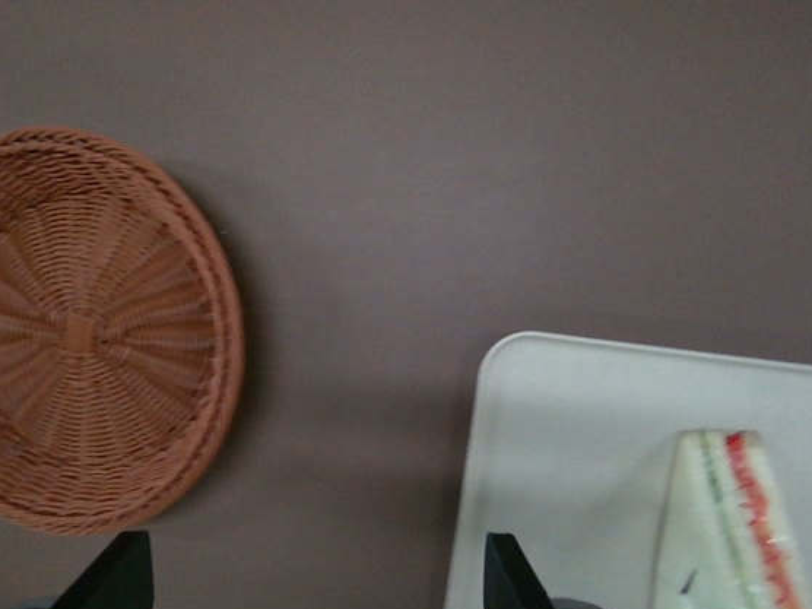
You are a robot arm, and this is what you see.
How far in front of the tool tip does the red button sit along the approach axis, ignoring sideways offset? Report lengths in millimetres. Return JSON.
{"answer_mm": null}
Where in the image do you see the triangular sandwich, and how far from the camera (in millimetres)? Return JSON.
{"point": [742, 546], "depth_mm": 329}
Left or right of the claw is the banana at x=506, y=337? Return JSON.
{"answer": null}
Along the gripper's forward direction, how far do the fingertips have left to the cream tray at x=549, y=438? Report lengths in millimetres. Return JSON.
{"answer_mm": 236}
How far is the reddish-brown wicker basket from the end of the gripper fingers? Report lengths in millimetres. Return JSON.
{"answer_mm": 375}
